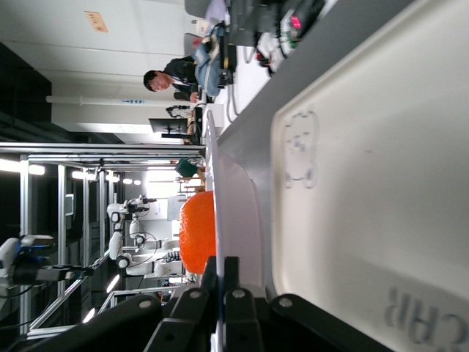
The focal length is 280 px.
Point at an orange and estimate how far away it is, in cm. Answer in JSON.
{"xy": [198, 213], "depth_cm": 20.9}
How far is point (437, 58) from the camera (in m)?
0.17
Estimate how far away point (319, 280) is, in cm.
31.1
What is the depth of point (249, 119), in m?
0.63
